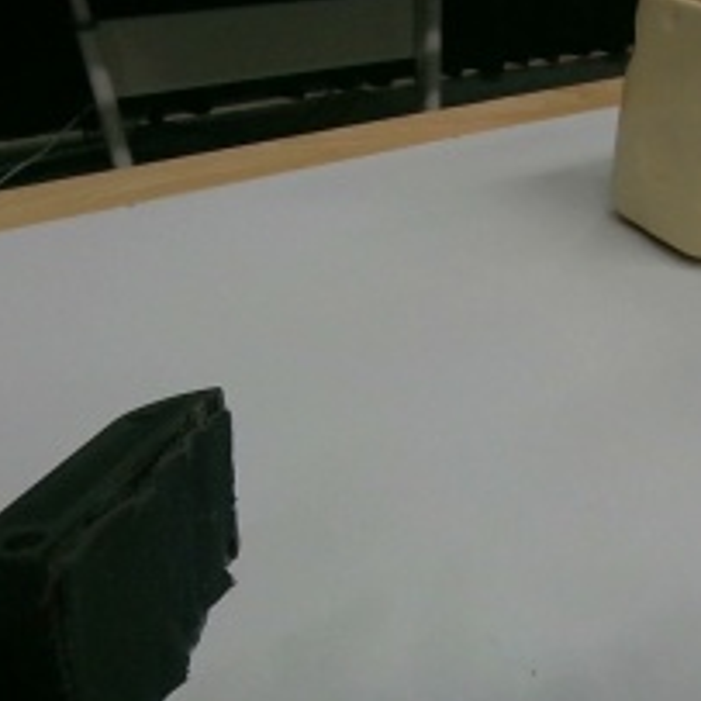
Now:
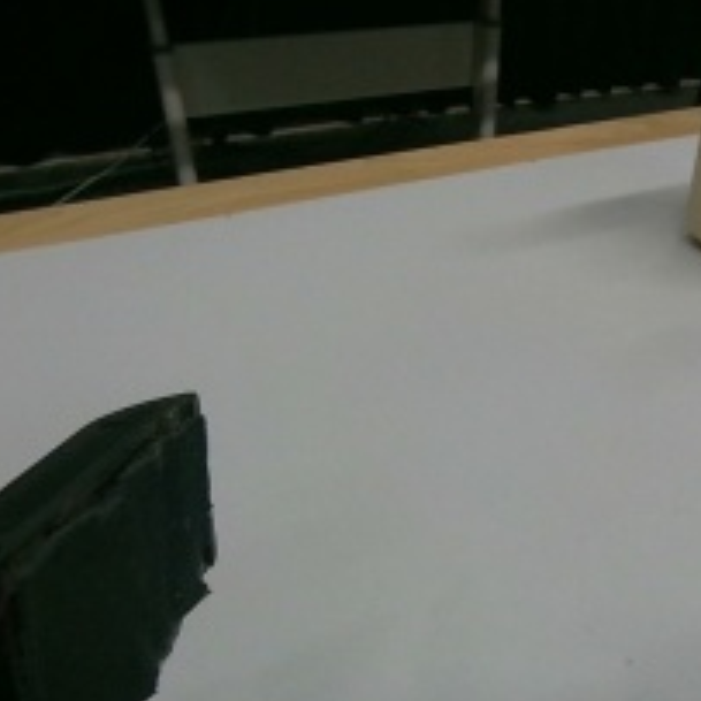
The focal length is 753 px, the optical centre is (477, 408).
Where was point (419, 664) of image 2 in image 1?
[318, 685]
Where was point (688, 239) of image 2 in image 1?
[614, 216]
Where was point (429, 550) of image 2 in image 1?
[333, 560]
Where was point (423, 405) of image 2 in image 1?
[332, 404]
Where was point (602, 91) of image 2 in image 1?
[550, 59]
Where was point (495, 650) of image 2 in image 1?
[399, 665]
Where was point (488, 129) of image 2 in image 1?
[433, 101]
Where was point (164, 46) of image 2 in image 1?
[87, 23]
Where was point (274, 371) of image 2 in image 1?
[175, 373]
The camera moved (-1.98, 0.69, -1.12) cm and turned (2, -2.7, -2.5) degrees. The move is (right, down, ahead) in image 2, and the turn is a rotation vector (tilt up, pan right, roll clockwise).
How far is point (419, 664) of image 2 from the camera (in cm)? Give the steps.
Same point in image 1: (318, 685)
Lens distortion: small
With the camera's turn undone = (318, 685) rotated by (-2, 2.7, 2.5) degrees = (340, 706)
Shift in x = 340 - 419 = -79 px
Pixels from centre = 340 - 477 = -137 px
Depth = (focal length · move right - pixels from centre · move ahead) / shift = (753 · (-1.98) - (-137) · (-1.12)) / (-79) = (-1490.94 - 153.44) / (-79) = -1644.38 / (-79) = 20.8 cm
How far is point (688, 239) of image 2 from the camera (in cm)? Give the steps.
Same point in image 1: (614, 216)
Lens distortion: small
With the camera's turn undone = (614, 216) rotated by (-2, 2.7, 2.5) degrees = (657, 249)
Shift in x = 657 - 688 = -31 px
Pixels from centre = 657 - 477 = 180 px
Depth = (focal length · move right - pixels from centre · move ahead) / shift = (753 · (-1.98) - 180 · (-1.12)) / (-31) = (-1490.94 - (-201.6)) / (-31) = -1289.34 / (-31) = 41.6 cm
